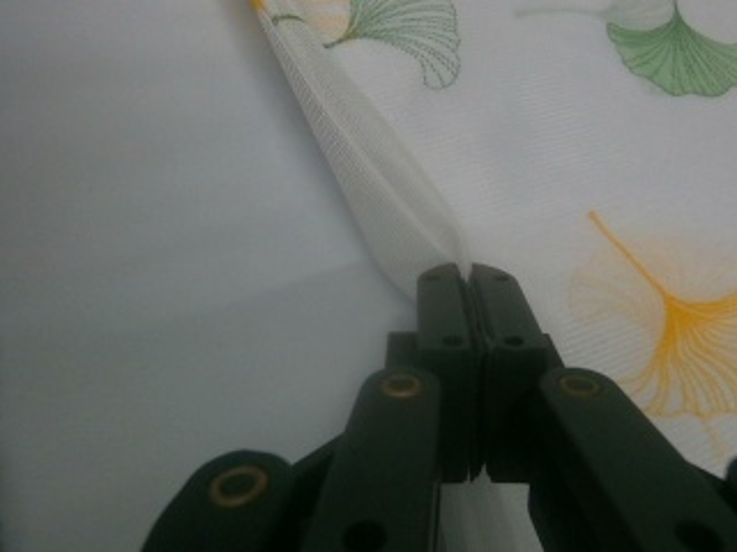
Give the depth of the cloth @ (388, 219) relative to the camera. No need to be exact.
Answer: I'd estimate 118 mm.
Verify: the point at (146, 118) has smaller depth from the camera than the point at (238, 244).
Answer: no
What's the z-distance of the point at (659, 387) from the camera? No need to be exact.
Answer: Approximately 117 mm.
depth from camera for the point at (21, 401)
No need to be exact.
Answer: Roughly 103 mm from the viewpoint.
What's farther from the viewpoint: the point at (146, 44) or the point at (35, 392)?
Answer: Looks like the point at (146, 44).
Depth of the point at (81, 270) from the viewer? No need to be exact.
Answer: 112 mm or so.
